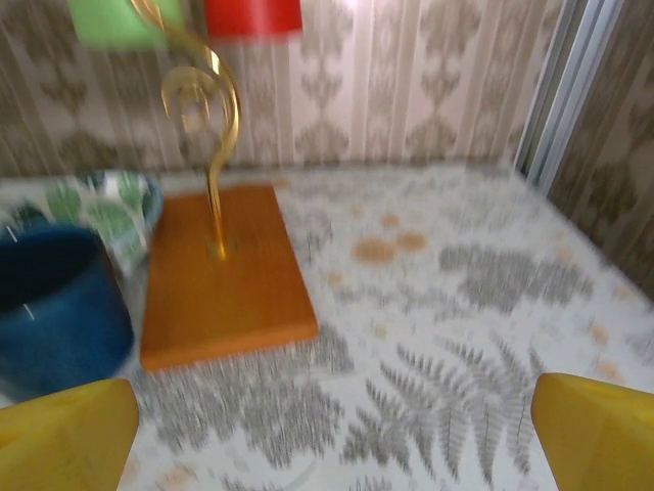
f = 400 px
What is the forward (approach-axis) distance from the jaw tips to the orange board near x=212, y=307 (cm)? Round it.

~18cm

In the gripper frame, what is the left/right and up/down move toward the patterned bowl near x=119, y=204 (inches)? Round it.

left by 8in and down by 2in

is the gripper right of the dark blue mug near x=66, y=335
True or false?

true

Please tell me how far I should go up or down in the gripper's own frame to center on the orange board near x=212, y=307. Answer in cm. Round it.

down by 9cm

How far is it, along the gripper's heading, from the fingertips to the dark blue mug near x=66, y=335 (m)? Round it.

~0.10m

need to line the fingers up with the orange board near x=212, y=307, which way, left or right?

left

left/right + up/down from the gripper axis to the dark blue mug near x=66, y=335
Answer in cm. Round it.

left by 14cm and down by 6cm

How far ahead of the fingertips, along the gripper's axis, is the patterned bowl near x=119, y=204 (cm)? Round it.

~29cm

